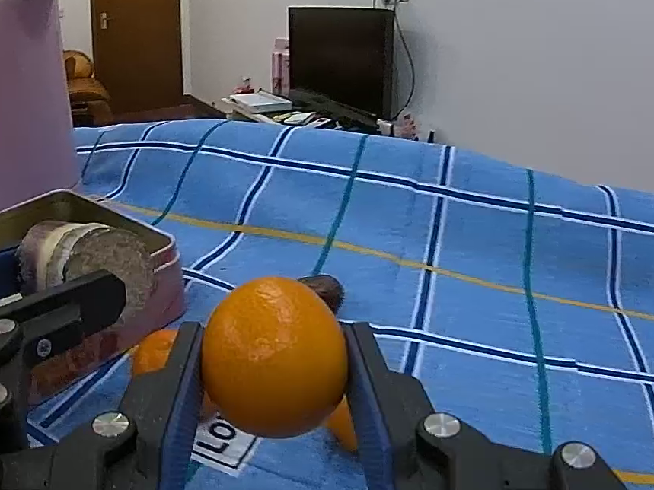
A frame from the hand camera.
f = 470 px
Tell which is farther away: the small orange near x=149, y=355 or the blue checked cloth near x=551, y=310. Answer in a sentence.
=> The blue checked cloth is the farther one.
What's the actual width across the dimpled round orange near x=272, y=342 in mm? No need to be exact. Tell me briefly.
=> Close to 34 millimetres.
which is nearer, the dimpled round orange near x=272, y=342 or the pink cylindrical container near x=1, y=42
Answer in a sentence.
=> I'd say the dimpled round orange.
